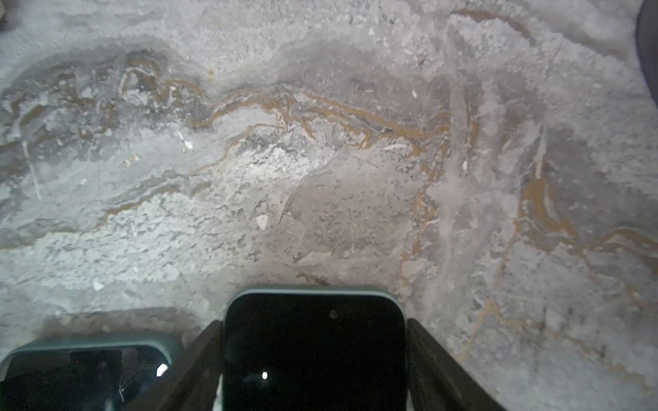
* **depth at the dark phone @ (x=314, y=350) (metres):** 0.088
